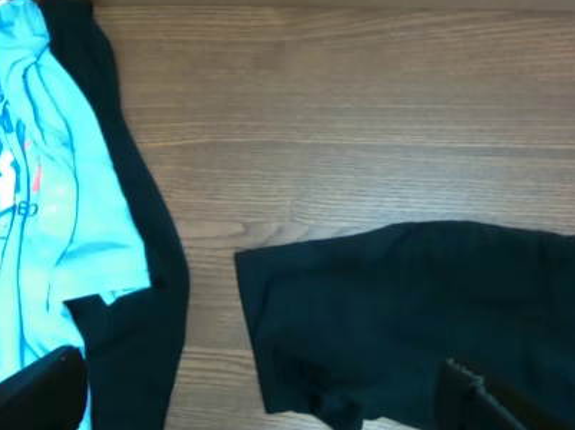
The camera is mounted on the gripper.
Q: Which side of the image centre has room free of the cloth at pixel [27, 244], right or left?
(A) left
(B) right
A: B
Q: Suppose a robot drags the cloth at pixel [27, 244] a little to the right. Relative to the image, is that toward the centre or away from the centre?
(A) away from the centre
(B) toward the centre
A: B
